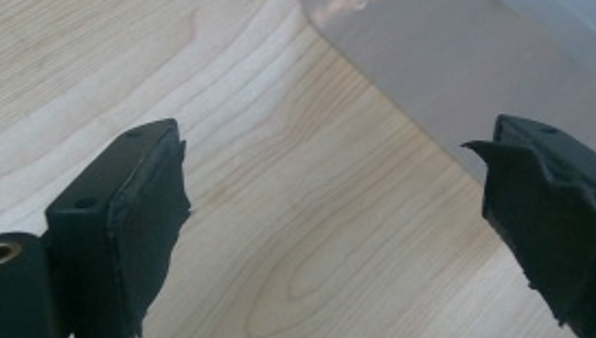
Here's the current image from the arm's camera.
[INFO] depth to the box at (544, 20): 131 mm
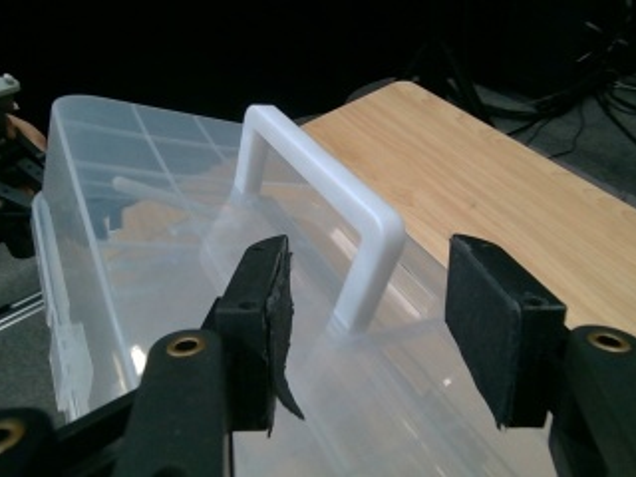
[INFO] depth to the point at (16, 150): 334 mm
